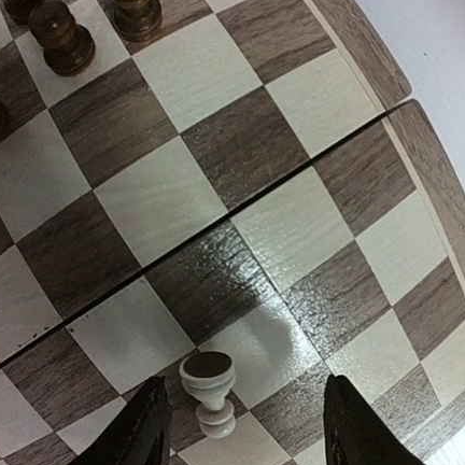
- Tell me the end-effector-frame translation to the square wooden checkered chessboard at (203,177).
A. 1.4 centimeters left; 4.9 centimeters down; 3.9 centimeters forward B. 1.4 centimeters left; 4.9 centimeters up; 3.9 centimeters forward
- B.
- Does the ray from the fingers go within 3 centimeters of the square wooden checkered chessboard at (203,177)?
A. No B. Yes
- A.
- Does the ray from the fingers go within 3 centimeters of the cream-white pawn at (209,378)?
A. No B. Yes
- B.
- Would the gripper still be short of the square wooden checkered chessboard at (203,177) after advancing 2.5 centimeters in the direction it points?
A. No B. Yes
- B.
